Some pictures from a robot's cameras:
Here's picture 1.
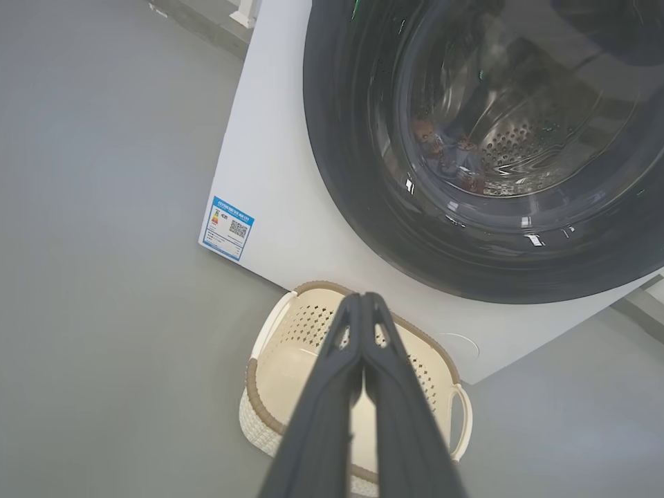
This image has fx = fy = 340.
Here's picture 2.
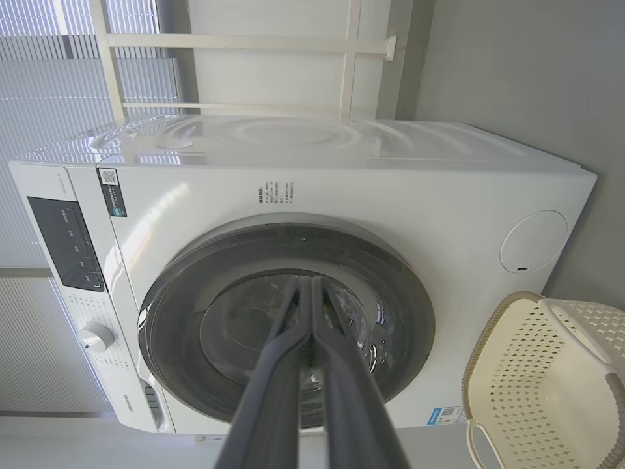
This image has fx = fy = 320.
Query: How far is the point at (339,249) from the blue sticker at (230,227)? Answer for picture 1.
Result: 178 millimetres
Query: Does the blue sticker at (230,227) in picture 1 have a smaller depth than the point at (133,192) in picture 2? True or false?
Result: false
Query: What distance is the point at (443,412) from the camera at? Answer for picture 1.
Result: 463 millimetres
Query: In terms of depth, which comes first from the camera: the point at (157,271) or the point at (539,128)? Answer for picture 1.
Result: the point at (539,128)
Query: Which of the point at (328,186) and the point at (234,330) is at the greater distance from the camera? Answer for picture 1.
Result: the point at (234,330)
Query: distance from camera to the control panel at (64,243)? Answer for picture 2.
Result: 433 millimetres
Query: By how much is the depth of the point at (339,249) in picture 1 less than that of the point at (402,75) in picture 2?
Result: 431 millimetres
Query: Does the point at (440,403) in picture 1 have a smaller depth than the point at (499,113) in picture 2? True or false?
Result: true
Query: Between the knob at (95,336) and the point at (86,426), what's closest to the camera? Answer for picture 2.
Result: the knob at (95,336)
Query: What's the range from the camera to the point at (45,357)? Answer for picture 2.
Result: 1602 millimetres
